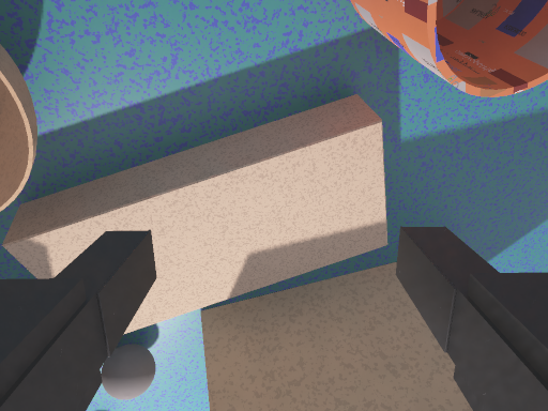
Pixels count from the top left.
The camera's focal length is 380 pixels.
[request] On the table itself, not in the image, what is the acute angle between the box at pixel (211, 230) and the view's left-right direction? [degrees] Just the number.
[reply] 13
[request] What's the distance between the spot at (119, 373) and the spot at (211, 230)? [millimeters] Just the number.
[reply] 162
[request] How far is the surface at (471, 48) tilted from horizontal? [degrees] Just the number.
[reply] 88
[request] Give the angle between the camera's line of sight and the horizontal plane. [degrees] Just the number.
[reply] 49
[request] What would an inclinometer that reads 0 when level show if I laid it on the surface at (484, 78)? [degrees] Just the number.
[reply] 89
